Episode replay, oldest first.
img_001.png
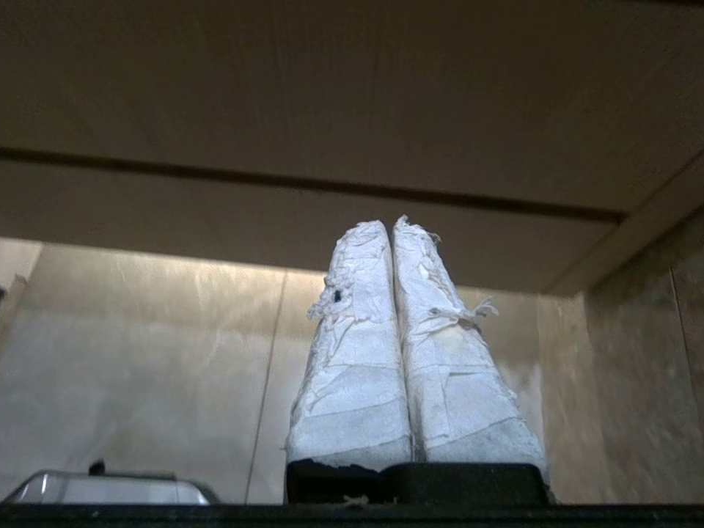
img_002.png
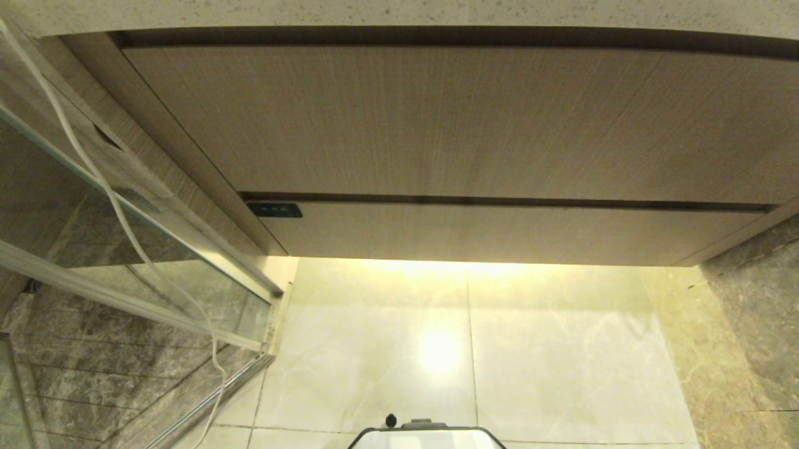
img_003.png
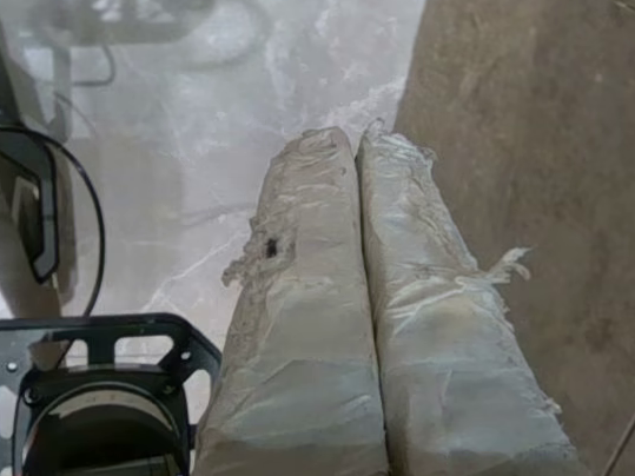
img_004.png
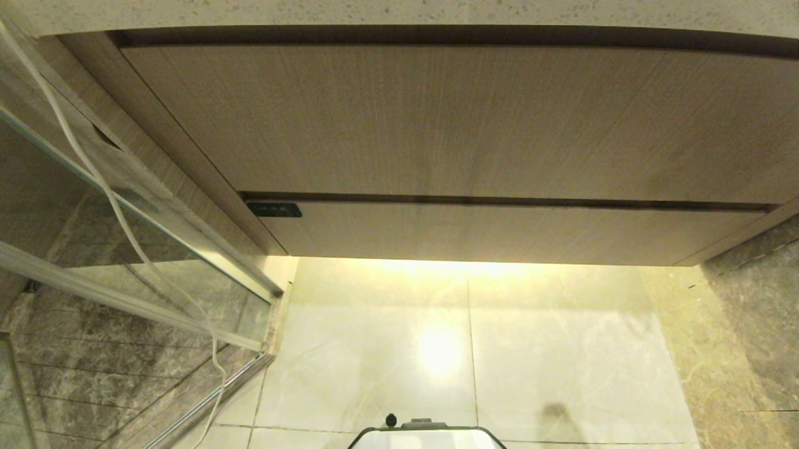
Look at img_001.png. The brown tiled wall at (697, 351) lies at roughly 55 cm from the camera.
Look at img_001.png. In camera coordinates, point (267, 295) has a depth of 104 cm.
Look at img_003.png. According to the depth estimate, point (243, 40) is 87 cm from the camera.
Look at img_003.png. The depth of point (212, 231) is 101 cm.
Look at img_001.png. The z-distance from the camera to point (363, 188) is 61 cm.
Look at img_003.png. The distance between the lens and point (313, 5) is 86 cm.
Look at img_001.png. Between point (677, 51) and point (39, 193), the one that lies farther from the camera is point (39, 193).
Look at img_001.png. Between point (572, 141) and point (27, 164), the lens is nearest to point (572, 141).
